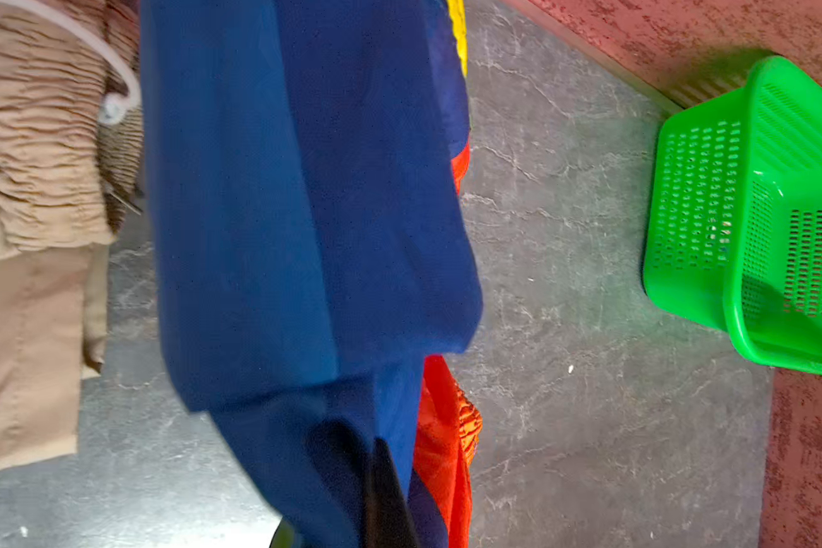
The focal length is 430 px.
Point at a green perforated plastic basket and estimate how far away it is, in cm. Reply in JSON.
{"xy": [768, 226], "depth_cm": 58.2}
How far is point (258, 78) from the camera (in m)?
0.084
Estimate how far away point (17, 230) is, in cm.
18.4
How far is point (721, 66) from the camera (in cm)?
43.3
